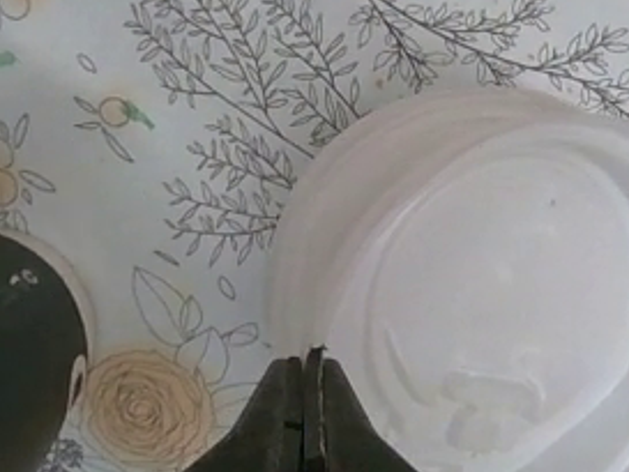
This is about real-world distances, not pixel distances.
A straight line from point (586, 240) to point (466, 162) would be 3 centimetres long.
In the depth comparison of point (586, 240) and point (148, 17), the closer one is point (586, 240).
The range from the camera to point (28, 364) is 21 centimetres.
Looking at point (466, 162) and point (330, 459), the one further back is point (466, 162).
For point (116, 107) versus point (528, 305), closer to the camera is point (528, 305).
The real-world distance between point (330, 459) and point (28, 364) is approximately 13 centimetres.
